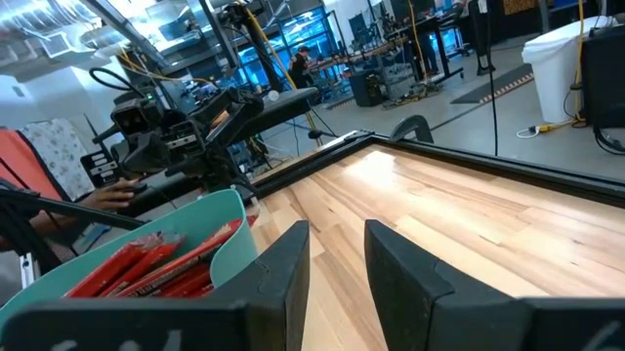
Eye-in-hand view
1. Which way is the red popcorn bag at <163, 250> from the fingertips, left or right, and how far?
17.4 centimetres left
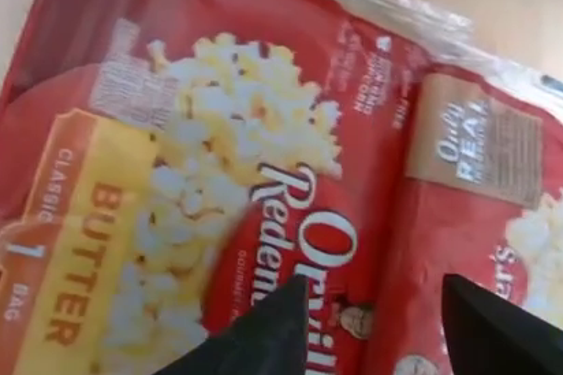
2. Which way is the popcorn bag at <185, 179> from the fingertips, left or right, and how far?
4.7 centimetres left
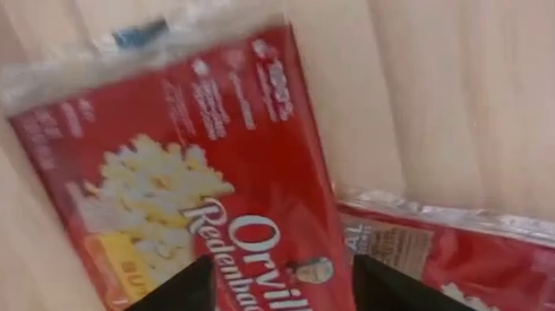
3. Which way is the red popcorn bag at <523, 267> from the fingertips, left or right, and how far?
9.8 centimetres right
